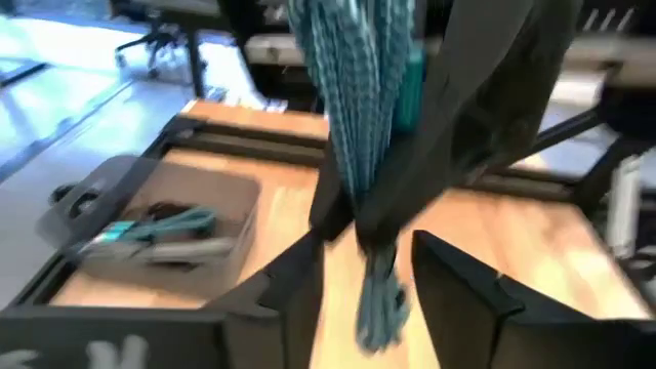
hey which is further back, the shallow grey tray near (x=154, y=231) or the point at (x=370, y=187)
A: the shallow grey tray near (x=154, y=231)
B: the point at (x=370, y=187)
A
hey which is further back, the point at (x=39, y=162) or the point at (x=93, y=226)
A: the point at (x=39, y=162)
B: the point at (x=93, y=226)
A
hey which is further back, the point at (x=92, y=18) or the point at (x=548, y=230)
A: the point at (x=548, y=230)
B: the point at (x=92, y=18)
B
